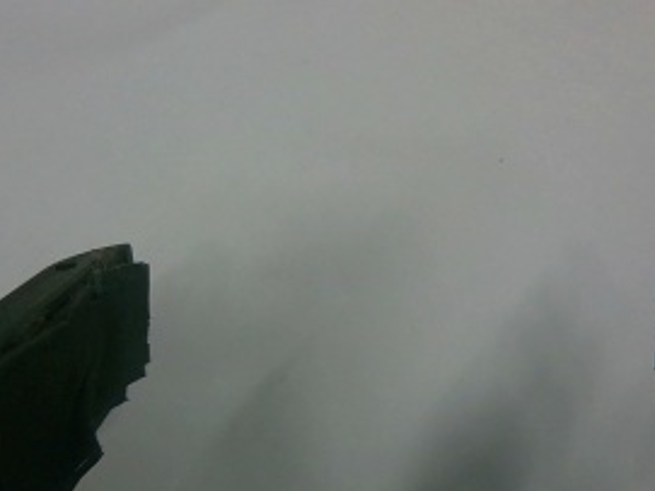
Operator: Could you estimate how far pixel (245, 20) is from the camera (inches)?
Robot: 7.5 in.
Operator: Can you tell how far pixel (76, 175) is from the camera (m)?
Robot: 0.155 m, roughly.
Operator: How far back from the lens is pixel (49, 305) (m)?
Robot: Roughly 0.070 m from the viewpoint.
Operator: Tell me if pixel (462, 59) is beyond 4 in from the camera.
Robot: yes
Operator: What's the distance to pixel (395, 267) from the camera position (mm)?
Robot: That's 142 mm.
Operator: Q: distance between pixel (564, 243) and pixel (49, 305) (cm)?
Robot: About 12.9 cm apart.
